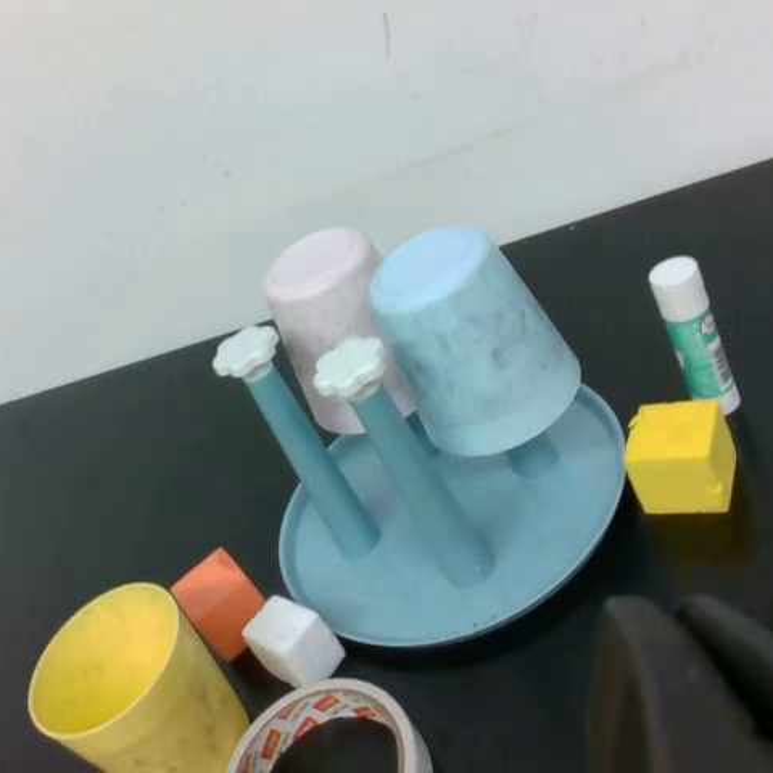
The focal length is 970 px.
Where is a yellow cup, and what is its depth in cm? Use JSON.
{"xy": [99, 675], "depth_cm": 40.5}
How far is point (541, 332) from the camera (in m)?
0.373
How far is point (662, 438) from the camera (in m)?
0.377
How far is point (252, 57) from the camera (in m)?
0.554
